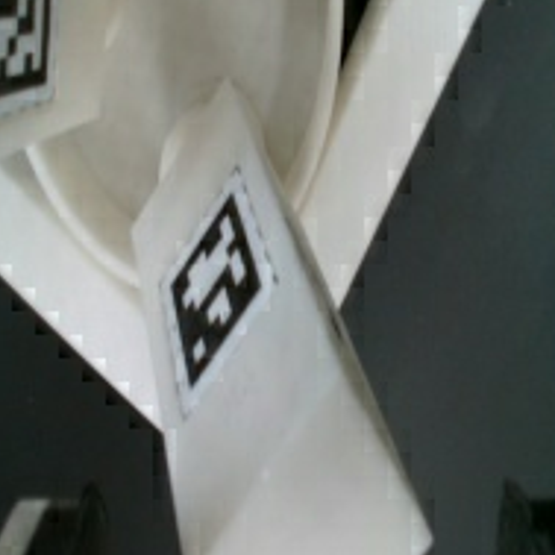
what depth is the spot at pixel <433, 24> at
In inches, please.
5.0 in or so.
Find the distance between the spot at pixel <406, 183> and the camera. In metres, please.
Maybe 0.169 m.
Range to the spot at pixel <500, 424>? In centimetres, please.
Its depth is about 19.1 cm.
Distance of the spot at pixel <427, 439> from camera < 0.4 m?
Yes.
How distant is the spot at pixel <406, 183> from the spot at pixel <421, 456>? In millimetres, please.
Somewhere around 69 mm.
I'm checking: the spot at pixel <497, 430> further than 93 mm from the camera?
Yes.
